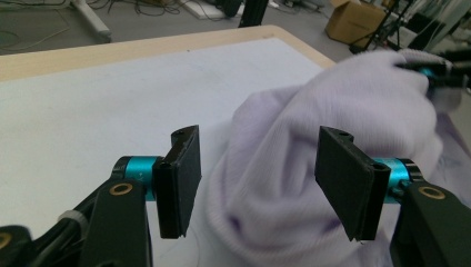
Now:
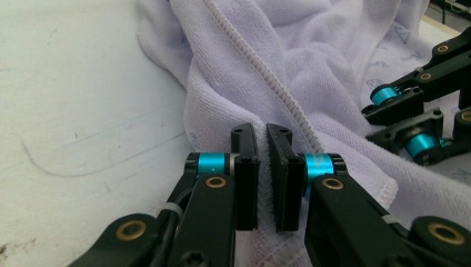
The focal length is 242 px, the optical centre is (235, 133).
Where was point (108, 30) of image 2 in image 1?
[28, 170]
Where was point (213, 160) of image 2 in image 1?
on the gripper
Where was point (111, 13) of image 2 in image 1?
[39, 138]
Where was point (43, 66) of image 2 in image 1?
out of view
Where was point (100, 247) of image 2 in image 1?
on the gripper
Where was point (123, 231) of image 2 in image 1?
on the gripper
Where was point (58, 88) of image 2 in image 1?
out of view
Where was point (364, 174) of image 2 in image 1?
out of view
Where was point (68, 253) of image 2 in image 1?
out of view
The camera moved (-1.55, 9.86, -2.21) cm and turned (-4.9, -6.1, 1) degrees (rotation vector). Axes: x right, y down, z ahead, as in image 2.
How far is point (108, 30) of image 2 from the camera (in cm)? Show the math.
Match in image 1: (28, 170)
Lens distortion: small
Without the rotation = (28, 170) rotated by (4.9, 6.1, -1) degrees = (71, 150)
Parallax in y = 150 - 30 = 120 px
Pixels from centre = 150 - 133 = 17 px
Depth = (focal length * move down - pixels from centre * move ahead) / parallax = (242 * 9.86 - 17 * (-2.21)) / 120 = (2386.12 - (-37.57)) / 120 = 2423.69 / 120 = 20.2 cm
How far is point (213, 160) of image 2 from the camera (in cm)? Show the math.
Match in image 1: it moves with the camera, so can't triangulate
Depth by eye ~ 8.1 cm
